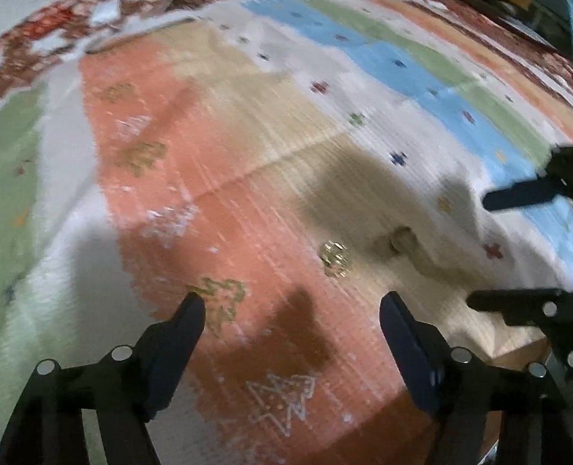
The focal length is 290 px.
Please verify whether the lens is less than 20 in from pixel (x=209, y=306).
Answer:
Yes.
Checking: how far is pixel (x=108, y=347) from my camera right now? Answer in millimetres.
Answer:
Pixel (x=108, y=347) lies at roughly 145 mm from the camera.
